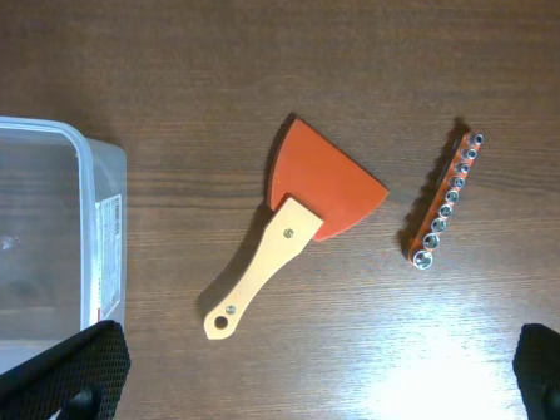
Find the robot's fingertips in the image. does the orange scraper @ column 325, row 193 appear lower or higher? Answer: Higher
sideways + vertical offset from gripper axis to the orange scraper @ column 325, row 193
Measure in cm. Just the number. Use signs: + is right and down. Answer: 0.5, 6.5
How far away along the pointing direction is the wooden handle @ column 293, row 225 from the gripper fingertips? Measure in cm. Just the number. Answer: 20.8
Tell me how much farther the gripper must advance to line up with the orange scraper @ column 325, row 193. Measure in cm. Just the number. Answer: 22.6
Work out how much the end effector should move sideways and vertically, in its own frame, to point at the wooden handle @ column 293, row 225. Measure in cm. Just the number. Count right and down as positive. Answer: -1.9, 8.4
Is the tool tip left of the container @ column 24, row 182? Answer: No
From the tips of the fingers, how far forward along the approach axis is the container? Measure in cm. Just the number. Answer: 20.9
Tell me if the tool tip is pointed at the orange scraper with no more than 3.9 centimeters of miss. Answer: No
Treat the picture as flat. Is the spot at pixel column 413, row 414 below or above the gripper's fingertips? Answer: Below
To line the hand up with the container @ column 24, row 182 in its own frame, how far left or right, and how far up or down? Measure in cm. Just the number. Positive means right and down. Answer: -22.4, 4.9
